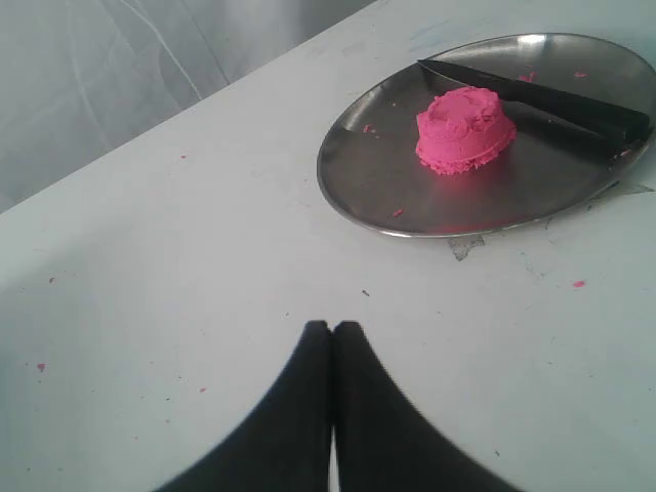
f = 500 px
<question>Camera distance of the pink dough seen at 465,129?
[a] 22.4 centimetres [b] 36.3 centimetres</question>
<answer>b</answer>
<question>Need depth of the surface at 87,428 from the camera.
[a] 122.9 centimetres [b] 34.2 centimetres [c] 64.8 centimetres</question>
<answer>b</answer>
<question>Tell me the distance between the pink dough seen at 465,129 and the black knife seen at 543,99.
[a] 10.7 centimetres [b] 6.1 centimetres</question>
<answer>b</answer>
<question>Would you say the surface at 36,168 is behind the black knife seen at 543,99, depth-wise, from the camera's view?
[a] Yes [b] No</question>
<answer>a</answer>
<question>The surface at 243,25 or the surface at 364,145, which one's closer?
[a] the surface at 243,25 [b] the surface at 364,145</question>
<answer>b</answer>
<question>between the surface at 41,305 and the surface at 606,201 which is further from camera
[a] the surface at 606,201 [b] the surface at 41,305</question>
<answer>b</answer>
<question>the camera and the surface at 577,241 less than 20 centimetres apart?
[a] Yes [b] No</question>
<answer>b</answer>
